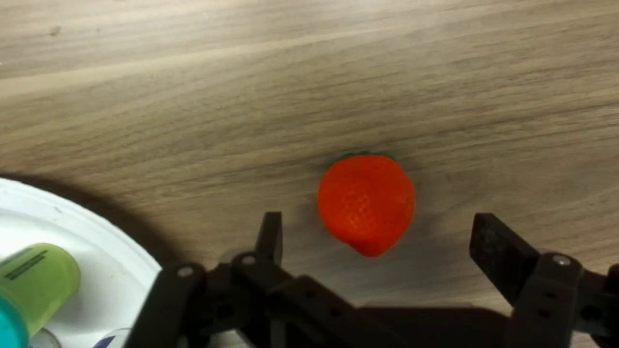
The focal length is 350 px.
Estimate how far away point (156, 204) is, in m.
0.20
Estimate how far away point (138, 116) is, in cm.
18.4
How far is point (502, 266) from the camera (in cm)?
13.5
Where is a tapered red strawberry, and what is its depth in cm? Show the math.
Location: (365, 200)
Edges: (327, 170), (406, 230)
Span in the image = √((406 − 327)² + (230 − 170)²) = 99 px
Real span ≈ 4.4 cm
Distance = focal length × real span / span in the image = 350 × 4.4 / 99 = 15.6 cm
